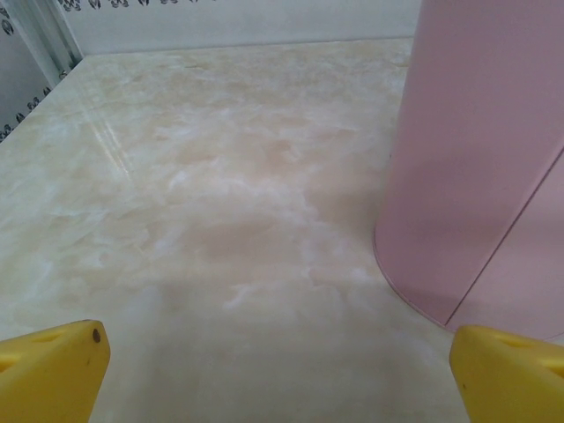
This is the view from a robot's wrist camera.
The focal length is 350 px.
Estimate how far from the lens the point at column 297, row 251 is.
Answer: 19.4 centimeters.
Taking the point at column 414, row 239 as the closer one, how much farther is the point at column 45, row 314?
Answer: 3.6 centimeters.
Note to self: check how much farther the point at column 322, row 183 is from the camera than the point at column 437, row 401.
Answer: 9.0 centimeters.
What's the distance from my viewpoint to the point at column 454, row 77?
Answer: 9.6 centimeters.
